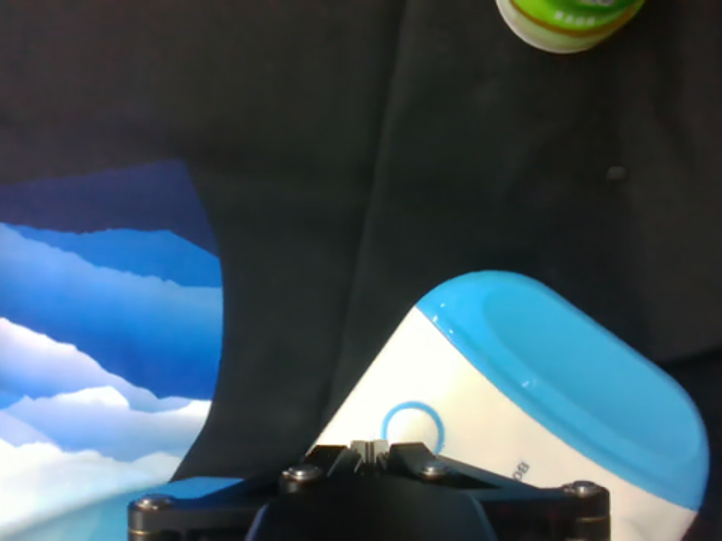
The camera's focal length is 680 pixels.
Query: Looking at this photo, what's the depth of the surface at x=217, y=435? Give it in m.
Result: Approx. 0.309 m.
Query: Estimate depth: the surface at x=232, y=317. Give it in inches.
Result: Approx. 12.3 in.
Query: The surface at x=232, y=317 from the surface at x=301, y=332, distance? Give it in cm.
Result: Approx. 3.2 cm.
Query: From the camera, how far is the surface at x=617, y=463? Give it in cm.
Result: Approx. 28.2 cm.
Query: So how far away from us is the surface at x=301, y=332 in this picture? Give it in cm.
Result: Approx. 31.2 cm.
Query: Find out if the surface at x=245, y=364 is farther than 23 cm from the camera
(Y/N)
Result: Y.
